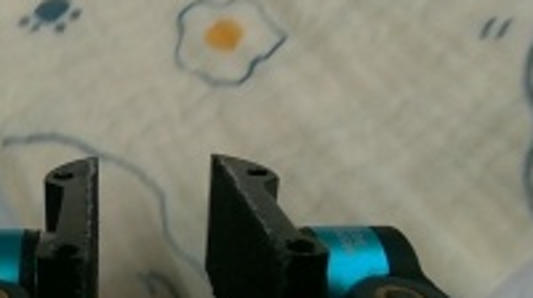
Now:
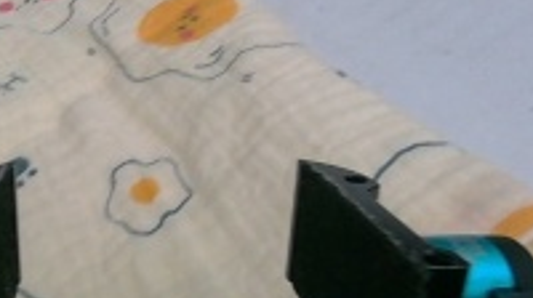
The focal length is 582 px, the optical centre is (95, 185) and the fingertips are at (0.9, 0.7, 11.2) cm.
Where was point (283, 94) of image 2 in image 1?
out of view
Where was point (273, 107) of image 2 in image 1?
out of view
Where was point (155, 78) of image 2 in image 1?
out of view
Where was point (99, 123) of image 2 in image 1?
out of view
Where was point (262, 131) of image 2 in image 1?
out of view
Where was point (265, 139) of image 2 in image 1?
out of view
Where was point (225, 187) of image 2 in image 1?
[335, 29]
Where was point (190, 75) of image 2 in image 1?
out of view
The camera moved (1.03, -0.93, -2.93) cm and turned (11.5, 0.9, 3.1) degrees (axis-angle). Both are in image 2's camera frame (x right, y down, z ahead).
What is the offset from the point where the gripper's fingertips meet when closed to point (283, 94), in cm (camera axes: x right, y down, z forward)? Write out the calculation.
Match in image 1: out of view, so can't triangulate
Depth by eye: about 16.9 cm
Right of the camera = (x - centre x) * depth / focal length = (283 - 95) * 16.9 / 582 = 5.5 cm
Down from the camera = (y - centre y) * depth / focal length = (94 - 185) * 16.9 / 582 = -2.6 cm
Offset = (right, down, depth) - fingertips = (5.5, -2.6, 16.9) - (0.9, 0.7, 11.2) = (4.6, -3.3, 5.7) cm
Would closing now pinch that exact spot? no
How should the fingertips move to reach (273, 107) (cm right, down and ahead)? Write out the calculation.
Match in image 1: out of view, so can't triangulate
Depth by eye: about 16.8 cm
Right of the camera = (x - centre x) * depth / focal length = (273 - 95) * 16.8 / 582 = 5.1 cm
Down from the camera = (y - centre y) * depth / focal length = (107 - 185) * 16.8 / 582 = -2.3 cm
Offset = (right, down, depth) - fingertips = (5.1, -2.3, 16.8) - (0.9, 0.7, 11.2) = (4.2, -3.0, 5.6) cm
Would closing now pinch that exact spot? no
